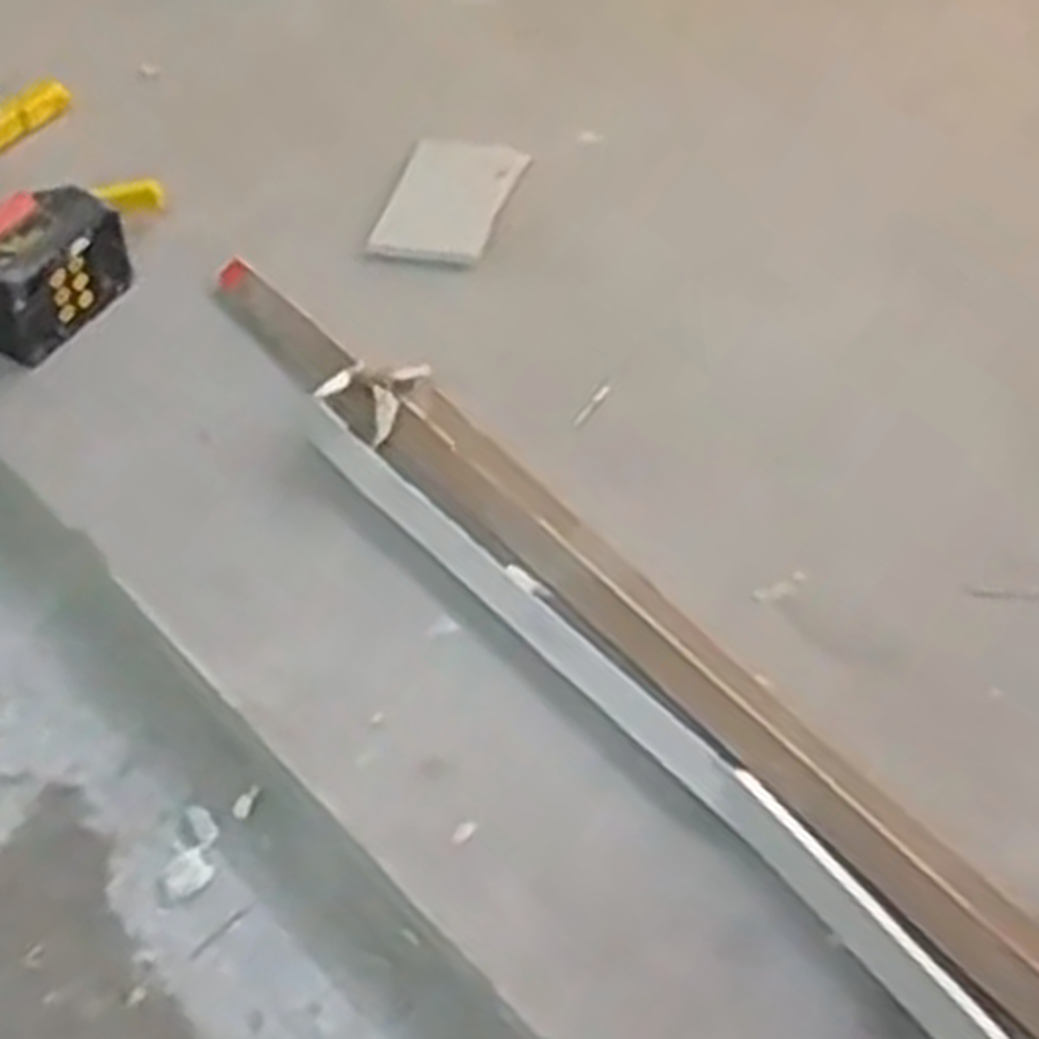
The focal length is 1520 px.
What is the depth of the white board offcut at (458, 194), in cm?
113.7
